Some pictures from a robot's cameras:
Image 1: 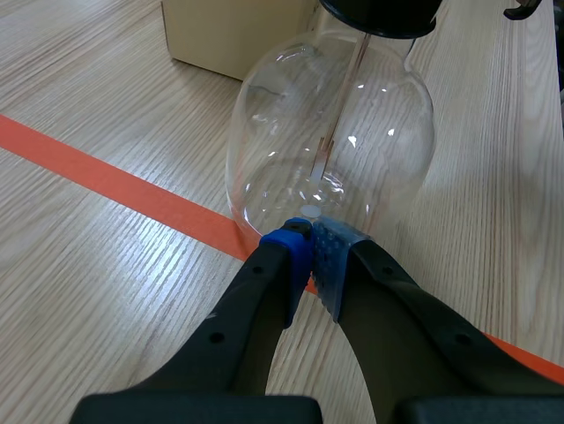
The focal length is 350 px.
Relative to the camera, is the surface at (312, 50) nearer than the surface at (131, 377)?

yes

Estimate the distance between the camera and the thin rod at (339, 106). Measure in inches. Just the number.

5.0

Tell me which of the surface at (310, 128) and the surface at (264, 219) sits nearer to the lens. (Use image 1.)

surface at (310, 128)

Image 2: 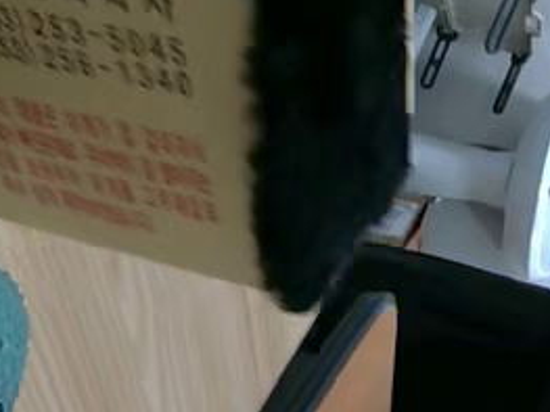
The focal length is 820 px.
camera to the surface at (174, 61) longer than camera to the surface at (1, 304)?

yes

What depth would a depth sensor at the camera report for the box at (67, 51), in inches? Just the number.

7.7

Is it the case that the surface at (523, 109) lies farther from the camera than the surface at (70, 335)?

yes

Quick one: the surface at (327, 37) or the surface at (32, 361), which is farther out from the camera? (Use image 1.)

surface at (32, 361)

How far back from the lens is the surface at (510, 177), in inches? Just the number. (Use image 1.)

9.5

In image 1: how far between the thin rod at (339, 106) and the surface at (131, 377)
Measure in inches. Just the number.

5.5

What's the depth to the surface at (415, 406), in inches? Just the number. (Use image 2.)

37.1

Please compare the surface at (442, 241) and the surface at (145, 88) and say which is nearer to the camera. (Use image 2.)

surface at (145, 88)

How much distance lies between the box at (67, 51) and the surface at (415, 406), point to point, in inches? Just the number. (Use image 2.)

32.4

